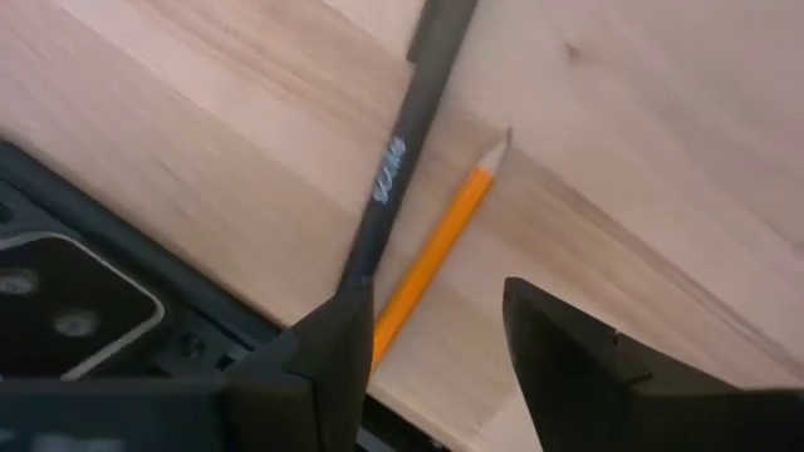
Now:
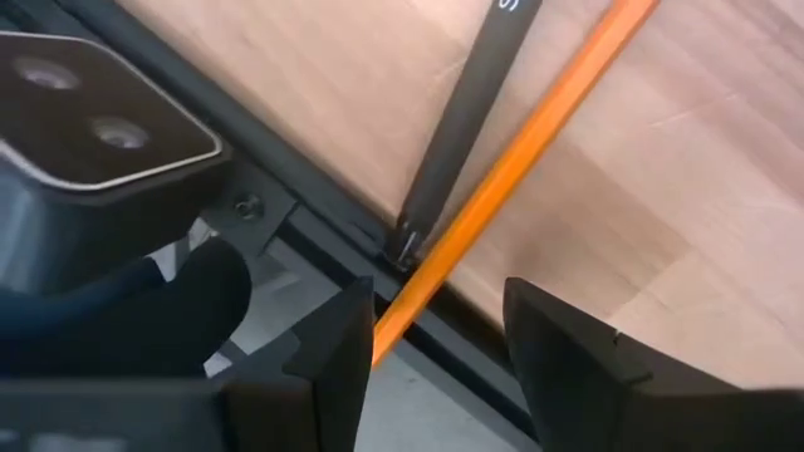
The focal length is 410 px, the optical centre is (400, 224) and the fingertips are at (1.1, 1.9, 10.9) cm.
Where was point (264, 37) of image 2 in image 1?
[198, 211]
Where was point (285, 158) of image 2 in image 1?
[215, 298]
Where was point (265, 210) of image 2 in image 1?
[205, 349]
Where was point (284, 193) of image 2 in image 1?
[220, 334]
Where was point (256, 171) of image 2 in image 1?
[192, 314]
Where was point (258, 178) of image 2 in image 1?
[194, 321]
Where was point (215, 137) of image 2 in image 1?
[157, 300]
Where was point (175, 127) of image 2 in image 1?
[124, 303]
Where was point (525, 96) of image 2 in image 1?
[407, 250]
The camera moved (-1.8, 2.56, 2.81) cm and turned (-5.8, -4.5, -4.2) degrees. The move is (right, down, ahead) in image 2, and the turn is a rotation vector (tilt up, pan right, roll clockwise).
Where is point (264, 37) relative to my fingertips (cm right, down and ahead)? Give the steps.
Match in image 1: (198, 211)
Lens distortion: small
Without the rotation = (198, 211) rotated by (5.8, 4.5, 4.2) degrees = (238, 157)
Shift in y = 157 - 37 = 120 px
Pixels from centre = 157 - 224 = -67 px
Depth = (focal length * move down - pixels from centre * move ahead) / shift = (410 * 2.56 - (-67) * 2.81) / 120 = (1049.6 - (-188.27)) / 120 = 1237.87 / 120 = 10.3 cm
Right of the camera = (x - centre x) * depth / focal length = (264 - 400) * 10.3 / 410 = -3.4 cm
Down from the camera = (y - centre y) * depth / focal length = (37 - 224) * 10.3 / 410 = -4.7 cm
From the fingertips = (right, down, depth) - fingertips = (-3.4, -4.7, 10.3) - (1.1, 1.9, 10.9) = (-4.5, -6.6, -0.6) cm
Would closing now pinch that exact spot? no
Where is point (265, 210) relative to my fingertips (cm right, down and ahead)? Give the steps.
Match in image 1: (205, 349)
Lens distortion: small
Without the rotation = (205, 349) rotated by (5.8, 4.5, 4.2) degrees = (240, 289)
Shift in y = 289 - 210 = 79 px
Pixels from centre = 289 - 224 = 65 px
Depth = (focal length * move down - pixels from centre * move ahead) / shift = (410 * 2.56 - 65 * 2.81) / 79 = (1049.6 - 182.65) / 79 = 866.95 / 79 = 11.0 cm
Right of the camera = (x - centre x) * depth / focal length = (265 - 400) * 11.0 / 410 = -3.6 cm
Down from the camera = (y - centre y) * depth / focal length = (210 - 224) * 11.0 / 410 = -0.4 cm
From the fingertips = (right, down, depth) - fingertips = (-3.6, -0.4, 11.0) - (1.1, 1.9, 10.9) = (-4.7, -2.3, 0.1) cm
Would closing now pinch that exact spot? no
